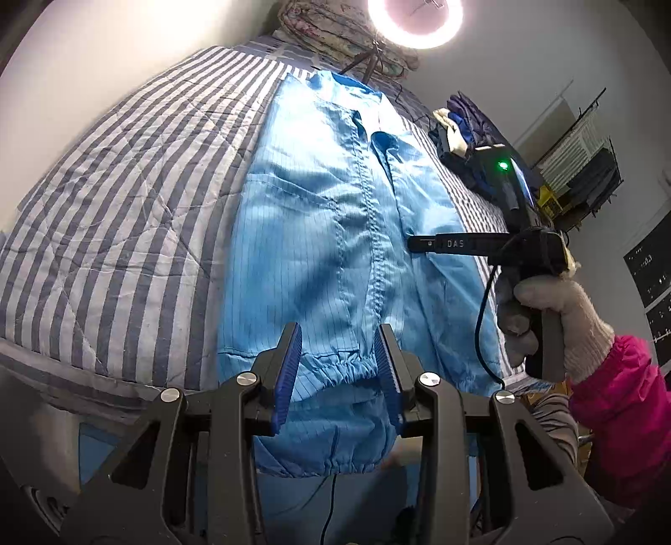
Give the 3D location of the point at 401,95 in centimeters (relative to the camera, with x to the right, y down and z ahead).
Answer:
(34.5, -90.3, 111.8)

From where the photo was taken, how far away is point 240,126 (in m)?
0.29

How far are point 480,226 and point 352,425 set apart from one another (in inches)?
19.37

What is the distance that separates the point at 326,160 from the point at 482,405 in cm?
29.9

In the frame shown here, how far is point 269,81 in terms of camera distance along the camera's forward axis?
0.43 m

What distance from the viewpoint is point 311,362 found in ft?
0.52

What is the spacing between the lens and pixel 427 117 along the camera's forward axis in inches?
42.46

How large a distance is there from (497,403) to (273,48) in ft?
3.78

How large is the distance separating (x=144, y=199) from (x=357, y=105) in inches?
20.81

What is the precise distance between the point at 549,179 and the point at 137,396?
2.73m

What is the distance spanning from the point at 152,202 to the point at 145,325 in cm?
10.9

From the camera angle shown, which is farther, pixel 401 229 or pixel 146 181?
pixel 401 229

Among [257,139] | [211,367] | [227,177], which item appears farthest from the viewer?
[257,139]

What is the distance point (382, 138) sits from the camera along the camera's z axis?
417 millimetres

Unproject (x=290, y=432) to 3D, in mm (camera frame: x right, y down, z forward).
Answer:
(-28, 101, 133)

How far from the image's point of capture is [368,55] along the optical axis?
57.0cm

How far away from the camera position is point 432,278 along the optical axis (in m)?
0.27

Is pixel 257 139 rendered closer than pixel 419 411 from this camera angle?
No

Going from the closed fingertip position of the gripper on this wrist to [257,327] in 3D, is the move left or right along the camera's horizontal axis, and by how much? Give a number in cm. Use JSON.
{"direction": "left", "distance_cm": 5.1}

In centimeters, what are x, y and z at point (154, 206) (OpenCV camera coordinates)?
(-15.6, -5.2, 17.8)

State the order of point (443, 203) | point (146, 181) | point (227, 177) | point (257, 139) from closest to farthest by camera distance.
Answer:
point (146, 181)
point (227, 177)
point (257, 139)
point (443, 203)

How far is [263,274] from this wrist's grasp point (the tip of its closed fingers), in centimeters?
7.6

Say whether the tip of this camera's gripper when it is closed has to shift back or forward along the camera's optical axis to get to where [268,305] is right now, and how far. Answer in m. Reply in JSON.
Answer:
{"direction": "forward", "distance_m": 0.039}

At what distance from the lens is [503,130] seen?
174.7 centimetres

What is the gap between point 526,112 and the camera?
60.77 inches

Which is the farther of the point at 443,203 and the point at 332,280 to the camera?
the point at 443,203

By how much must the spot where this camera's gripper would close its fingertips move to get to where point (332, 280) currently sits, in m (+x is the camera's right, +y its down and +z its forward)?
(-0.003, -0.024, 0.079)
